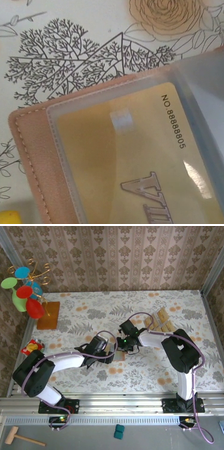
Measured from the fingertips, the card holder near (36, 170) is 4.7 cm away.
